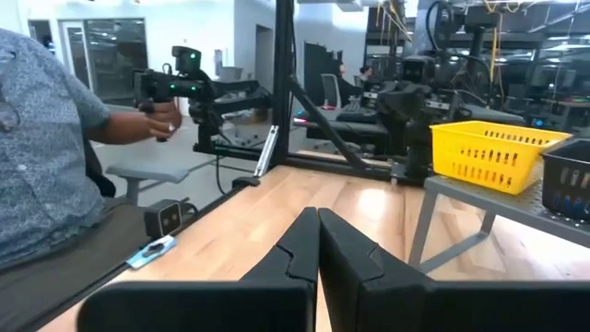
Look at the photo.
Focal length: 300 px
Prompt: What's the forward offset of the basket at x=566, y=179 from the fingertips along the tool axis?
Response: 14.3 cm.

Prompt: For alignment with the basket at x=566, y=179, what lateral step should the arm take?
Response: 22.7 cm right.

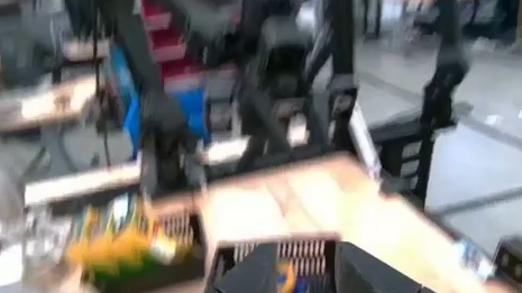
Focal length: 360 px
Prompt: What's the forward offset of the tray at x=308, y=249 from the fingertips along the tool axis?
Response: 31.1 cm.

